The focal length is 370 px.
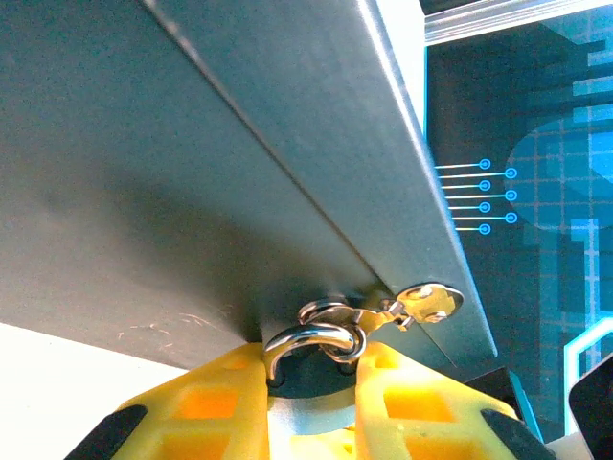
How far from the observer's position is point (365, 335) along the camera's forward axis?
80 millimetres

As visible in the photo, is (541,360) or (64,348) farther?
(541,360)

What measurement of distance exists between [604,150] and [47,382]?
705mm

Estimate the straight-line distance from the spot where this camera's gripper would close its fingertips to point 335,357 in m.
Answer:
0.017

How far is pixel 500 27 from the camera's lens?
626 millimetres

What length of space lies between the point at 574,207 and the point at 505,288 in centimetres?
16.1

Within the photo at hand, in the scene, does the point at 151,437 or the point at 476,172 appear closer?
the point at 151,437

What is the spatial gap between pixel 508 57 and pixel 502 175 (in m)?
0.203

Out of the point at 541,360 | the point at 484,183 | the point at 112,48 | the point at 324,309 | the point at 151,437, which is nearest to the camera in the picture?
the point at 112,48

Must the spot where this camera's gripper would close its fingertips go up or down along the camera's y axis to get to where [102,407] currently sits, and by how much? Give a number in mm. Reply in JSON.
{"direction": "down", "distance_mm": 31}

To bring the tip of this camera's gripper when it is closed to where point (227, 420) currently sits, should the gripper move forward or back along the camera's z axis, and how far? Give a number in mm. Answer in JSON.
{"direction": "back", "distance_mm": 34}

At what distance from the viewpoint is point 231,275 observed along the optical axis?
67 mm

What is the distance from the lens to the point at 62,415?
0.123 m

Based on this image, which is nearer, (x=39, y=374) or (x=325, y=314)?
(x=325, y=314)

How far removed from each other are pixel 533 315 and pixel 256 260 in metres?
0.644

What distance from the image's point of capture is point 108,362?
0.137m

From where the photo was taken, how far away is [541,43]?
60.4 cm

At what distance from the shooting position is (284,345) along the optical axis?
0.245ft

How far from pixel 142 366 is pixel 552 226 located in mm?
623

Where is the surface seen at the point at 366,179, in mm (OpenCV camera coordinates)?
(8, -6, 47)

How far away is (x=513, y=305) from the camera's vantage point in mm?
591

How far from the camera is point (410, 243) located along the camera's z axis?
0.061 m

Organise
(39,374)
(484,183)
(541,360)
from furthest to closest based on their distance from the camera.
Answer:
(484,183) → (541,360) → (39,374)

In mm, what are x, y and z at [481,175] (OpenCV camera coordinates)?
(298, -91, 633)

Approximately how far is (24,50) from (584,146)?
0.707 m

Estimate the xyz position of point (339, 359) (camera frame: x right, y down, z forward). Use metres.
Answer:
(0.007, 0.028, 0.079)

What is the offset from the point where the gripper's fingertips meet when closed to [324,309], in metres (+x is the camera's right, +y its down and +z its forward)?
(0.002, -0.018, -0.017)
